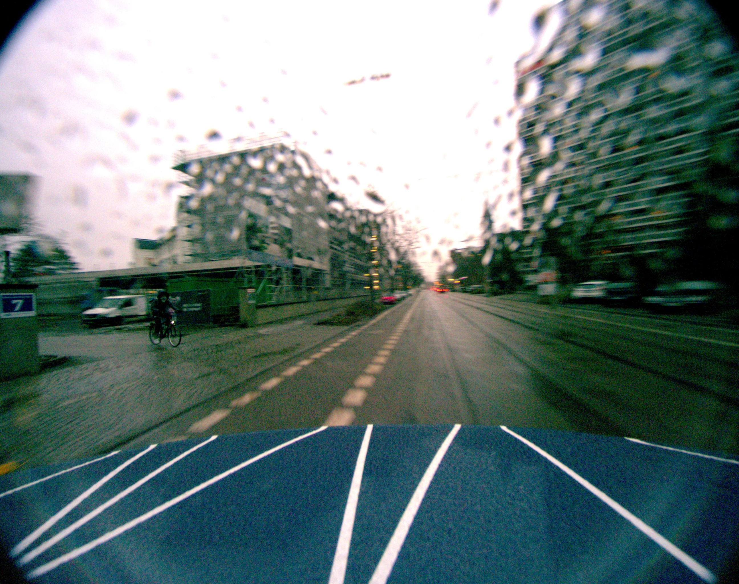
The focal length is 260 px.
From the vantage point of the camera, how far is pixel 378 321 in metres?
14.5

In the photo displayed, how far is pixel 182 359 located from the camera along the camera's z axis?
24.1 ft

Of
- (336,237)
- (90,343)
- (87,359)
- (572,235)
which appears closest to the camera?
(87,359)

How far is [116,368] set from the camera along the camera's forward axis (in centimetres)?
655

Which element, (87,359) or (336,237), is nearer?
(87,359)

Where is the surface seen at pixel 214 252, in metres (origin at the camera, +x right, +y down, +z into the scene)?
(-20.92, -5.71, 34.70)

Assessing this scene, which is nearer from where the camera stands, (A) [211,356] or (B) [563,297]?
(A) [211,356]

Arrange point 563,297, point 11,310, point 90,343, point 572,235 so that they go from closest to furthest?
point 11,310 < point 90,343 < point 563,297 < point 572,235

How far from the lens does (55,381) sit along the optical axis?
554 cm

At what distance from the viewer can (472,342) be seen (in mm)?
7348

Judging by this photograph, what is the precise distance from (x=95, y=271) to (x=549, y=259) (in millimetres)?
54424

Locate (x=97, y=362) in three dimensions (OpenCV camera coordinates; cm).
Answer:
(-745, 184, 708)

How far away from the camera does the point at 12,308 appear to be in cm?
540

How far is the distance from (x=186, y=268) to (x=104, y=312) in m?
13.6

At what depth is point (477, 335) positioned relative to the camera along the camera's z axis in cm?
842

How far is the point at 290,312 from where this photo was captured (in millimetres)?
16454

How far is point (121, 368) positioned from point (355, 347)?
5963 millimetres

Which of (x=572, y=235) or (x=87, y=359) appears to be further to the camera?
(x=572, y=235)

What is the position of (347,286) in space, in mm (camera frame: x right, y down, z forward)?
(-4732, -1678, 53522)

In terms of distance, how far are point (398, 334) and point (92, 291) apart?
149ft

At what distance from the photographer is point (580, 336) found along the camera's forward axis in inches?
297

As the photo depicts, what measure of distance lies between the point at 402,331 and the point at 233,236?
32600 millimetres

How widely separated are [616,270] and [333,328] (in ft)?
82.5
